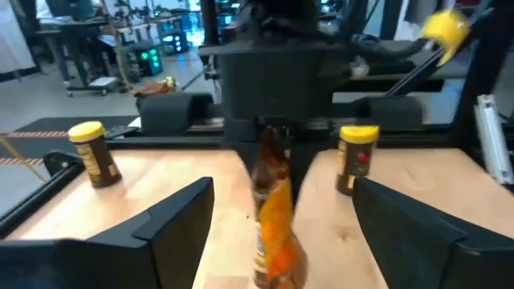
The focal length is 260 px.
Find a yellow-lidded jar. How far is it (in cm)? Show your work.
Location: (86, 132)
Endpoints: (82, 122), (105, 186)
Size in the image = √((105 - 82)² + (186 - 122)²) = 68 px
Real size ≈ 11.2 cm
Distance = focal length · real size / size in the image = 260 · 11.2 / 68 = 42.8 cm
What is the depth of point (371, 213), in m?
0.091
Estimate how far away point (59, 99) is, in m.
3.830
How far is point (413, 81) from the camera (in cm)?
44.5
